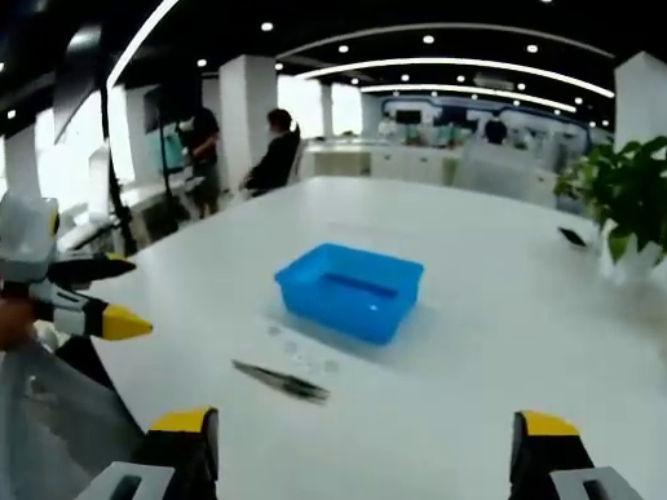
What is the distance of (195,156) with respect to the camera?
2206mm

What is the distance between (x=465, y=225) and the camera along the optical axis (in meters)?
0.63

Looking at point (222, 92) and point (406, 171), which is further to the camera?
point (222, 92)

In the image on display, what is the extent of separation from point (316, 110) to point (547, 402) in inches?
242.31

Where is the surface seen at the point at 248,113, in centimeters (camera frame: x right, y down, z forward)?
(-123.9, -196.5, 343.7)

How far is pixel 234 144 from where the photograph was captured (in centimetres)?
376.6

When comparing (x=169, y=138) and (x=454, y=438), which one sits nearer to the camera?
(x=454, y=438)

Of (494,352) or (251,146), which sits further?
(251,146)

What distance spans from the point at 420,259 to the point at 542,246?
33.4 cm

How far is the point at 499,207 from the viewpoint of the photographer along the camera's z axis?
785mm

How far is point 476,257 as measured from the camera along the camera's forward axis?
0.48 metres

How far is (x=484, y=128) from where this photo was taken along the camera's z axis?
14.331 feet

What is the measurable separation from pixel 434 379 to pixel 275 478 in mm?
183

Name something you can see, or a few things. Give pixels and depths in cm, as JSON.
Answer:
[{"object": "blue plastic container", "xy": [348, 290], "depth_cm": 40.2}]

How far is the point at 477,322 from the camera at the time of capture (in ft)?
1.03

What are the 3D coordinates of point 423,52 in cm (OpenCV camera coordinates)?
(139.1, -345.4, 360.7)

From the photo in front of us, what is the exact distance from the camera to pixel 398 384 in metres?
0.24

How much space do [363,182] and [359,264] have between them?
2.539ft
